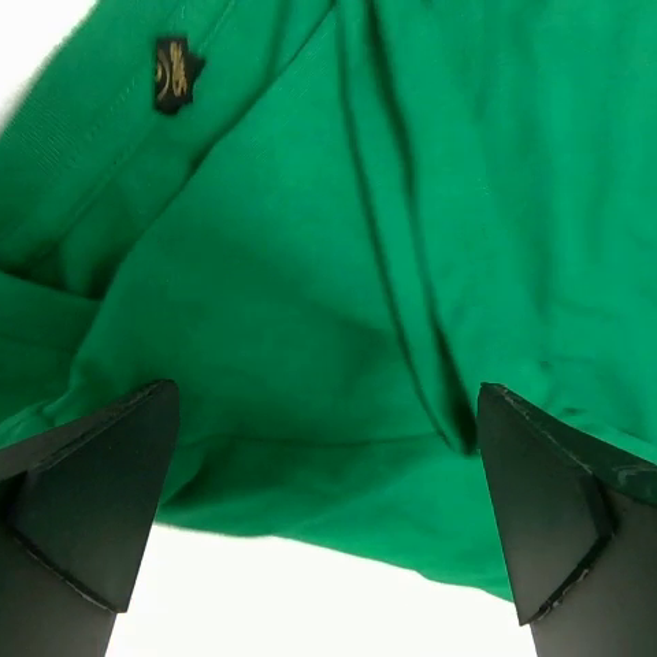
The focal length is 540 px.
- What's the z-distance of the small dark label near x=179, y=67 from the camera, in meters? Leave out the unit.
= 0.131
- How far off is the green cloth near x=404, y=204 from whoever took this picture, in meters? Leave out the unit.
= 0.167
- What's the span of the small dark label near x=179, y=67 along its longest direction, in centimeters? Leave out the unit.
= 1.7
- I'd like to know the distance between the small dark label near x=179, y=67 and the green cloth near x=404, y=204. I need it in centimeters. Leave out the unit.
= 7.3
